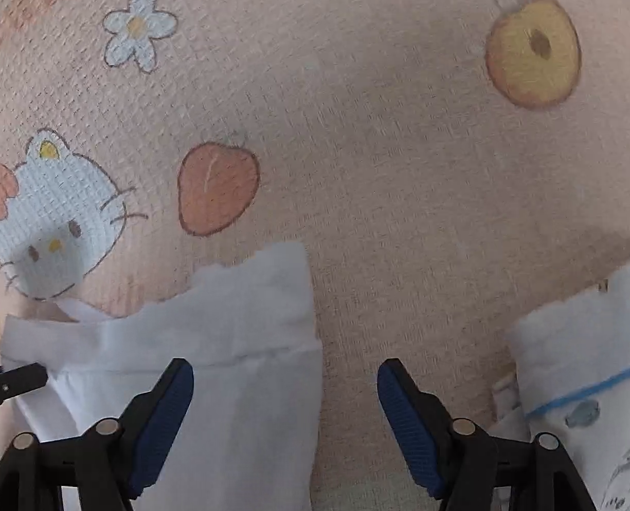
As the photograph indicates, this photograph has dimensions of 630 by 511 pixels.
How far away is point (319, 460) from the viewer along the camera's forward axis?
0.13m

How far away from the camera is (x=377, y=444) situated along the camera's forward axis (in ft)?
0.42

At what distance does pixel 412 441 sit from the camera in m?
0.08

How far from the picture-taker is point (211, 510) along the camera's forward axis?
0.411 ft

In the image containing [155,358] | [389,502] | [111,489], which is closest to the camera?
[111,489]

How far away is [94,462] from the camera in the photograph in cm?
4.8

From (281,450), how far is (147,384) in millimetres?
94

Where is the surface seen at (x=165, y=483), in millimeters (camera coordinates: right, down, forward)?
(-86, 135, 135)

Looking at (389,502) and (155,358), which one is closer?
(389,502)

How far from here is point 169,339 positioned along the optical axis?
0.17m

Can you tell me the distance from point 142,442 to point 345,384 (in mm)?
99

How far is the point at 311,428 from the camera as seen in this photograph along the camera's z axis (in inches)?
5.39

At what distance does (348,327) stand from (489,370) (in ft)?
0.25

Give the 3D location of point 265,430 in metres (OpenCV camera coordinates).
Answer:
(-0.024, 0.088, 0.141)

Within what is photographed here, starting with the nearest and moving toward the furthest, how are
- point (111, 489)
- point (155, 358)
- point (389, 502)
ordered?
point (111, 489) → point (389, 502) → point (155, 358)

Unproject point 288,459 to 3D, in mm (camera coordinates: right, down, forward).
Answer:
(-11, 102, 133)

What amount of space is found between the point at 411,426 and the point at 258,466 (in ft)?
0.32

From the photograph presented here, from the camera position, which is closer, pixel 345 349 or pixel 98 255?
pixel 345 349

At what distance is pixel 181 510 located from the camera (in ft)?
0.41

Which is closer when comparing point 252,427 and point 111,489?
point 111,489

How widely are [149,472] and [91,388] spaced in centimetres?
16.1

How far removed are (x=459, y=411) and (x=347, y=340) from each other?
0.07m

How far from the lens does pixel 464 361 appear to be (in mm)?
134
